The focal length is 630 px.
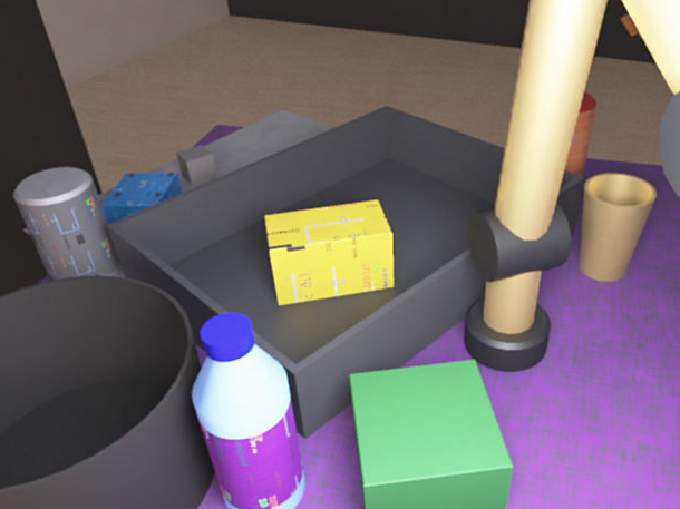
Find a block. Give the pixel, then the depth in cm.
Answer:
(196, 165), 85.9 cm

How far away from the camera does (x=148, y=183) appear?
2.688 feet

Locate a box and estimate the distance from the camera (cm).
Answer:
(139,194), 79.7 cm

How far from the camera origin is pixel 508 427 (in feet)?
1.647

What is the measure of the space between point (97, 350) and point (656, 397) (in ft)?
1.566

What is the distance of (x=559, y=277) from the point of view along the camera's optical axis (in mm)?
654

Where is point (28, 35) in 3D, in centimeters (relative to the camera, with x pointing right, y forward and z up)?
(-47.5, 101.9, 33.5)

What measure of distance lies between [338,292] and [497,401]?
0.661ft

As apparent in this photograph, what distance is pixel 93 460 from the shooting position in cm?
36.8

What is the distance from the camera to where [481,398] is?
44.7 cm

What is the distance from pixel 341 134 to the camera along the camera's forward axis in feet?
2.677

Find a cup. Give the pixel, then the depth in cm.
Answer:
(612, 223), 59.6 cm

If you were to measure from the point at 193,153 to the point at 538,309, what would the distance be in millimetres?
517

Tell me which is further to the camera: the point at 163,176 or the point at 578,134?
the point at 163,176

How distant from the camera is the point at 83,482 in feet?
1.219

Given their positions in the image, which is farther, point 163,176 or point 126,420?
point 163,176

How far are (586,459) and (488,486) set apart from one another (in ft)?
0.361

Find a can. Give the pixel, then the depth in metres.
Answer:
[67, 223], 0.650 metres

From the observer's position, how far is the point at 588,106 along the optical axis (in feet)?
2.332

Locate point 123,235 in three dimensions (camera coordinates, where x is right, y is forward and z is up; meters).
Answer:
(-0.211, 0.637, 0.018)

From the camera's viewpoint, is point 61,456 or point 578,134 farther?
point 578,134
